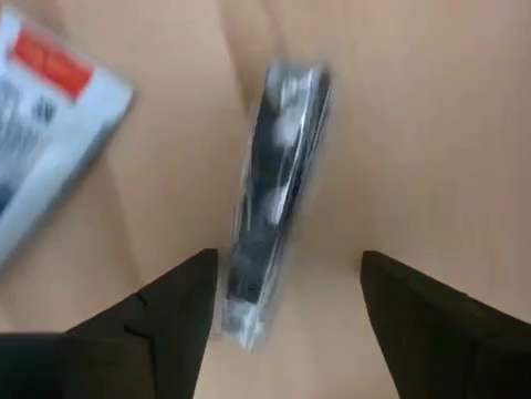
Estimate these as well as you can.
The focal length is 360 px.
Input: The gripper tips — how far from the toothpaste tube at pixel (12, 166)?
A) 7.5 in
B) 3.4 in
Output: B) 3.4 in
